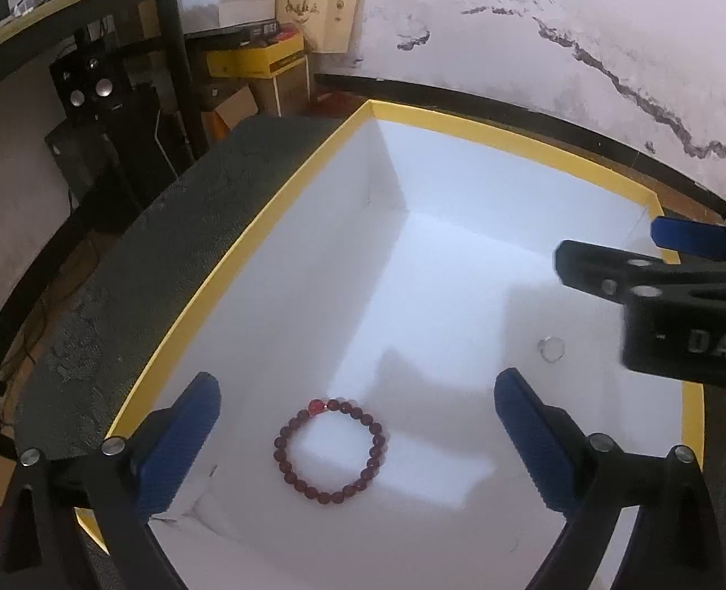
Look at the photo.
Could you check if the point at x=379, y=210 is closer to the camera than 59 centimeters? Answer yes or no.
Yes
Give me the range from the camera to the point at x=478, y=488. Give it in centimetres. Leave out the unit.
17.8
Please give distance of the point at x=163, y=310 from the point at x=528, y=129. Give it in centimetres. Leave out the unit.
161.5
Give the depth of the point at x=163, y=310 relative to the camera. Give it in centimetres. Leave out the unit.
24.6
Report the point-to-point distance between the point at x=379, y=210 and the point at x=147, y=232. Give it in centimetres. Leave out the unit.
23.9
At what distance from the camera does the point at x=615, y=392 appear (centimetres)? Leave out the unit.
20.6
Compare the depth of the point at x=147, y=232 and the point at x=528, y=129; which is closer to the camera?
point at x=147, y=232
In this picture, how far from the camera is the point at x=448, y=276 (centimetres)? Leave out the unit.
26.8
